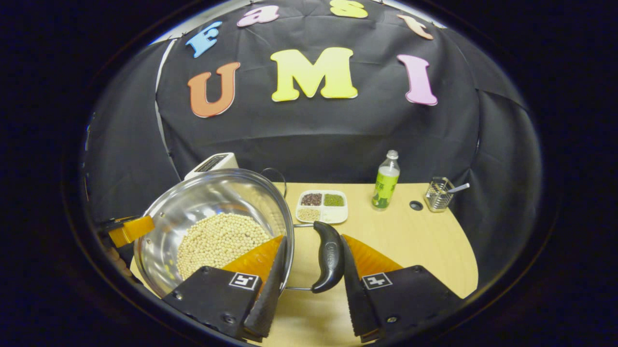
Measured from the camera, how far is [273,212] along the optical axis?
0.624ft

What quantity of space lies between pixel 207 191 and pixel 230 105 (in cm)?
52.7

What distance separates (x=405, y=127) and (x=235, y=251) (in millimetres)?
740

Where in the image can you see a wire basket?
[438, 194]

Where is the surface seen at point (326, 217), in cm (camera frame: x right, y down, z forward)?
(4.6, 13.1, 43.1)

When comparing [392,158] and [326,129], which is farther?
[326,129]

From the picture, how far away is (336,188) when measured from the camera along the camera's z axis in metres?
0.568

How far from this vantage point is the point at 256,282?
6.2cm

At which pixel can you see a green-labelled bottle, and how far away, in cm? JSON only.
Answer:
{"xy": [385, 180], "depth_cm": 39.5}

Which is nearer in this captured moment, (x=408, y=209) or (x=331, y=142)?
(x=408, y=209)

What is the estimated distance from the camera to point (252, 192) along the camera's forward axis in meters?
0.212

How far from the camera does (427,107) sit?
1.567 ft

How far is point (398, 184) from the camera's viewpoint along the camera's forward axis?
56.9 cm

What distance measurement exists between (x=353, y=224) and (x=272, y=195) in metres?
0.312

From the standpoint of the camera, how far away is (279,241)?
0.127 m

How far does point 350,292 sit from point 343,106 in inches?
25.16

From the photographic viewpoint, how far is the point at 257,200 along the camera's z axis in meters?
0.210

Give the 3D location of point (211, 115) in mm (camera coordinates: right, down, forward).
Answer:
(-443, -318, 541)

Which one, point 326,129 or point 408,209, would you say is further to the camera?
point 326,129
